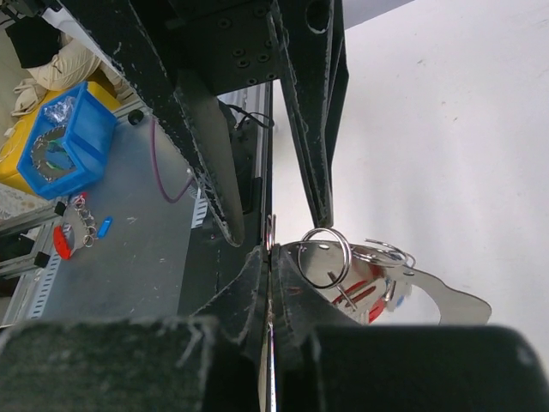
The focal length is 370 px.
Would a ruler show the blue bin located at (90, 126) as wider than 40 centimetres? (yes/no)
no
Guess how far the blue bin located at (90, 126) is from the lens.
835 millimetres
